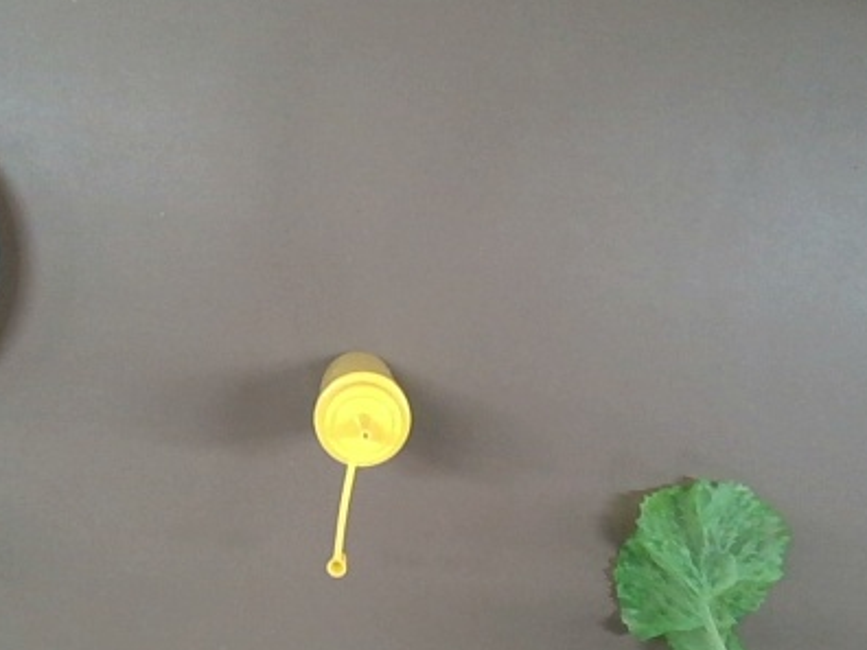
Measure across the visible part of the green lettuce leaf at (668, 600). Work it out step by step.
Physical size ≈ 9.3 cm
Edge pixels: (617, 595), (756, 610)
Size in pixels = √((756 - 617)² + (610 - 595)²) = 140 px
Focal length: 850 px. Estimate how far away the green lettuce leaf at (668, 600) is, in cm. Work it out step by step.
Distance = focal length × physical size / size in pixels = 850 × 9.3 / 140 = 56.5 cm
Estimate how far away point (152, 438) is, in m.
0.559
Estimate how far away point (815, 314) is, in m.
0.562
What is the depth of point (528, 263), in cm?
55.3
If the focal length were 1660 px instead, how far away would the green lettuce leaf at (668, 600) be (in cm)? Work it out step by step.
Distance = focal length × physical size / size in pixels = 1660 × 9.3 / 140 = 110.3 cm
